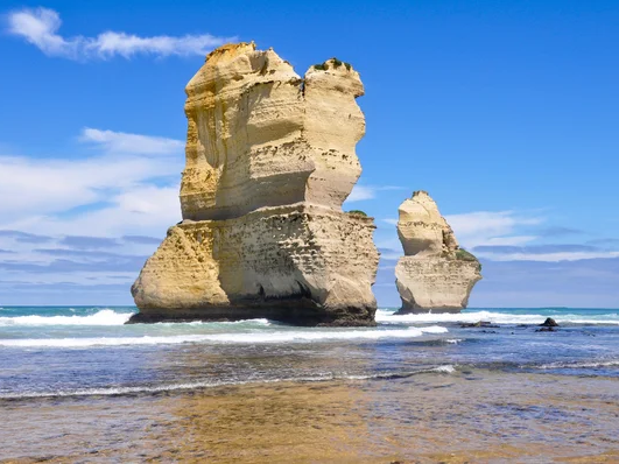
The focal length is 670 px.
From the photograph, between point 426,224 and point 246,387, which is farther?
point 426,224

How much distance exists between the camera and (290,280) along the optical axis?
30.0 m

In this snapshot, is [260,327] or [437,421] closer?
[437,421]

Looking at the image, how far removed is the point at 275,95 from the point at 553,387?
22.7 metres

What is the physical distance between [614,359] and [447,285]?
4371 cm

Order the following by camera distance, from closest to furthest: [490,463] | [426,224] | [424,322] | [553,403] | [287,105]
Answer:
[490,463]
[553,403]
[287,105]
[424,322]
[426,224]

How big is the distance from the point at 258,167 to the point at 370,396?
22.7 metres

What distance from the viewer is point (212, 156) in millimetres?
35738

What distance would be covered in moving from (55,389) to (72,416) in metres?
2.30

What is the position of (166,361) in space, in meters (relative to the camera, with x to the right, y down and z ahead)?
(-2.95, 2.68, 13.92)

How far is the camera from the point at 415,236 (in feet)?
192

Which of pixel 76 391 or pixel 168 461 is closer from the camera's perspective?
pixel 168 461

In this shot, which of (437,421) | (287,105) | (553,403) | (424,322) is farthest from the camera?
(424,322)

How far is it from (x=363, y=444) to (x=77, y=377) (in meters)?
6.63

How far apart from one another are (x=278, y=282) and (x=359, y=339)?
9.06 metres

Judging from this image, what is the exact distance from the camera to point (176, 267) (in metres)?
34.7

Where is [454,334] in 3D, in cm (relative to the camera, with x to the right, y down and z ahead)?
(613, 432, 2852)

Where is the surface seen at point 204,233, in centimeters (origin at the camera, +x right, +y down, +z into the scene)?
(-544, 9, 3502)

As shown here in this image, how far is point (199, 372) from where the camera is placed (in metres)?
12.1

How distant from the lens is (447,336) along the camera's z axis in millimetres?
26263

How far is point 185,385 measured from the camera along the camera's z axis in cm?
1042

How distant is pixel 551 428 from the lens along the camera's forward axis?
7.43m

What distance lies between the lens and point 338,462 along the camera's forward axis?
5.81m
